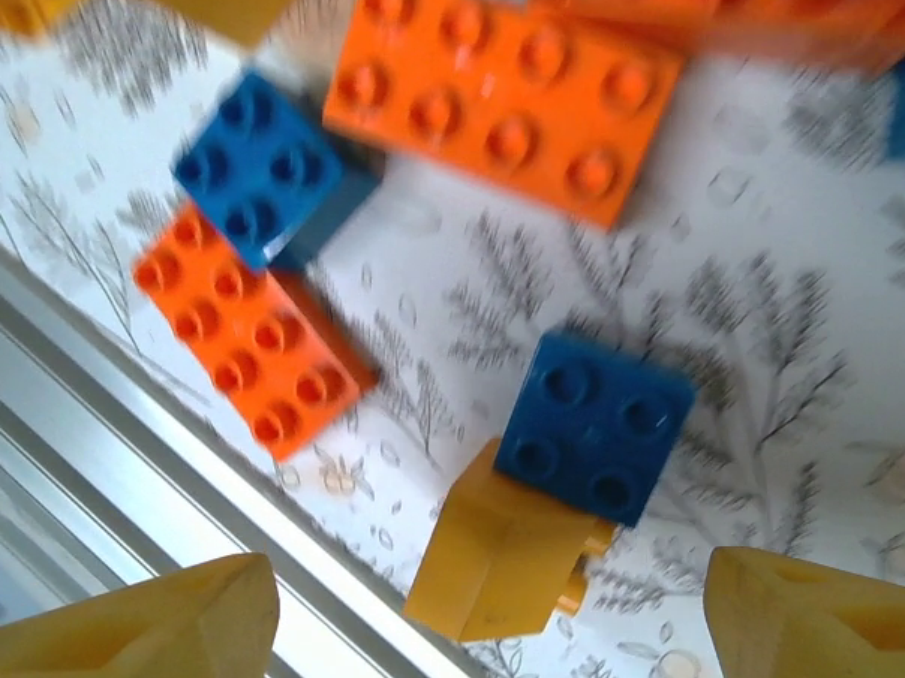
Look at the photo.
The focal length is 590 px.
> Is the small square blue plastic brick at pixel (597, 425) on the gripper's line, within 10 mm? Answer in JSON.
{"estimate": false}
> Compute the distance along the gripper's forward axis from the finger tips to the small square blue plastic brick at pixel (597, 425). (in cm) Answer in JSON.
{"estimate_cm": 2.7}
